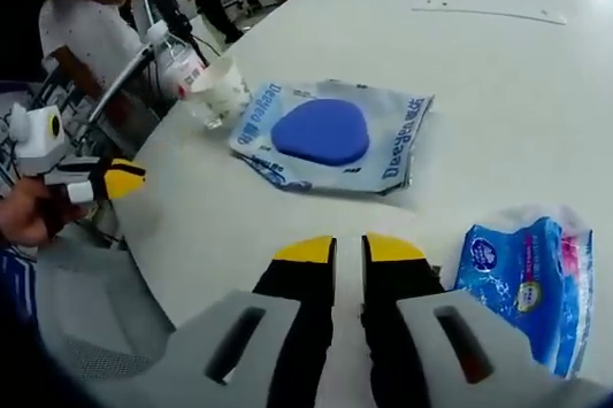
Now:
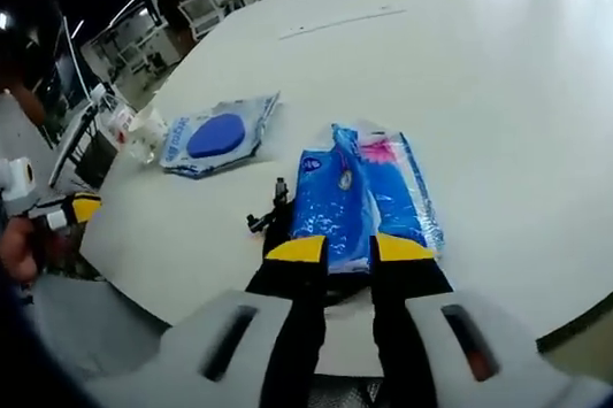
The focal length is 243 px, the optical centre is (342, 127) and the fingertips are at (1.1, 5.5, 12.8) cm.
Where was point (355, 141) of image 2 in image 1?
[559, 245]
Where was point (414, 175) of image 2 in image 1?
[587, 298]
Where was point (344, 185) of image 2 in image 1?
[523, 303]
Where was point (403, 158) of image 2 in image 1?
[588, 272]
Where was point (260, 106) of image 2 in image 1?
[400, 108]
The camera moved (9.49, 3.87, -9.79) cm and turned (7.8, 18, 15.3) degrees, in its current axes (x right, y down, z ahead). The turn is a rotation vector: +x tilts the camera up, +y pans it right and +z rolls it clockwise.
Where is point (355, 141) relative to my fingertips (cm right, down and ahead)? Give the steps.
In image 1: (559, 245)
Lens distortion: too large to triangulate
Depth ≈ 21.0 cm
Right of the camera = (x − centre x) × depth / focal length = (355 − 342) × 21.0 / 243 = 1.1 cm
Down from the camera = (y − centre y) × depth / focal length = (141 − 127) × 21.0 / 243 = 1.2 cm
Offset = (right, down, depth) − fingertips = (1.1, 1.2, 21.0) − (1.1, 5.5, 12.8) = (0.0, -4.3, 8.2) cm
Between the fingers? no
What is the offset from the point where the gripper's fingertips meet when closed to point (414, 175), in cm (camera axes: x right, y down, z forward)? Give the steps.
In image 1: (587, 298)
Lens distortion: too large to triangulate
Depth ≈ 19.5 cm
Right of the camera ≈ 6.1 cm
Down from the camera ≈ 4.0 cm
Offset = (right, down, depth) − fingertips = (6.1, 4.0, 19.5) − (1.1, 5.5, 12.8) = (5.0, -1.5, 6.7) cm
Between the fingers? no
